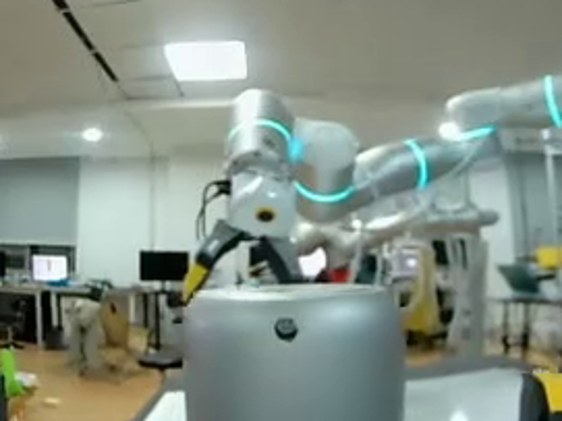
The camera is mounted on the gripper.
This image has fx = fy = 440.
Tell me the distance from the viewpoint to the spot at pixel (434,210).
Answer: 2214 millimeters
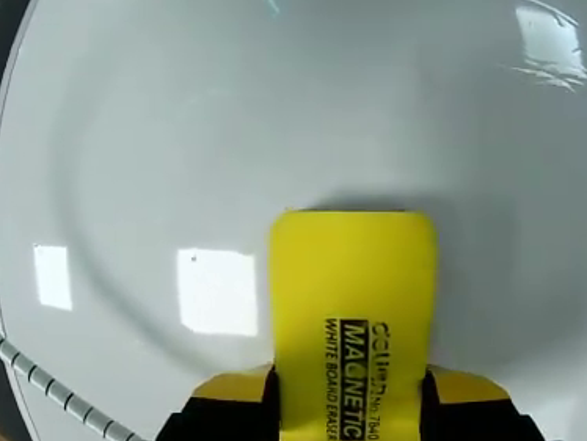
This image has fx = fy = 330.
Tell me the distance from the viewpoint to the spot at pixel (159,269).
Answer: 135 millimeters
